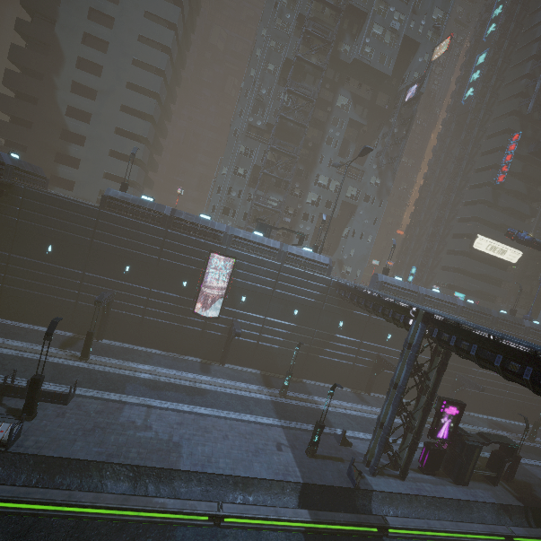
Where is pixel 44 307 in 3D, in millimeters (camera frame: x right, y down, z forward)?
(-20849, 3400, 26191)

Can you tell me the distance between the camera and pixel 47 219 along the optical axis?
992 inches

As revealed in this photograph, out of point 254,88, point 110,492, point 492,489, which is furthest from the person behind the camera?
point 254,88

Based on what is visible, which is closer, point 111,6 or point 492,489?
point 492,489

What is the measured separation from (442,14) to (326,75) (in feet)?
61.8

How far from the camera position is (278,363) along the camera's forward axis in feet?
105

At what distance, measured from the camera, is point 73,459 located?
14153mm

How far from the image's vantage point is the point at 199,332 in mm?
29378

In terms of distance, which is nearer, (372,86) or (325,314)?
(325,314)

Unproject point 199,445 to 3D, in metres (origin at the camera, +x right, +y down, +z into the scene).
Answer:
(-4.40, 10.87, 17.62)

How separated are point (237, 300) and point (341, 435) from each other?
1539 cm

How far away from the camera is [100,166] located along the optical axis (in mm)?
38047

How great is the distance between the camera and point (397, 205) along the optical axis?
75503 mm

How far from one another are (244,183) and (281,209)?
22.4ft

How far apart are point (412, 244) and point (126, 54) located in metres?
56.4

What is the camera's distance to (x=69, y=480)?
1372cm

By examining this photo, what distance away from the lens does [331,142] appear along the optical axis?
44.6 metres

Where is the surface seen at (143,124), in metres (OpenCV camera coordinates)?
(-16.93, -19.55, 38.51)

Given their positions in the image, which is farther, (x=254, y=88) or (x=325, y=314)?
(x=254, y=88)

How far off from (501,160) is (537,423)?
39.6 meters

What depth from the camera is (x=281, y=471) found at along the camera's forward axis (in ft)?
57.7

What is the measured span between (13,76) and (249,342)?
4284 cm

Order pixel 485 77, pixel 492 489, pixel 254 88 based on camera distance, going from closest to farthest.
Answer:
pixel 492 489, pixel 254 88, pixel 485 77
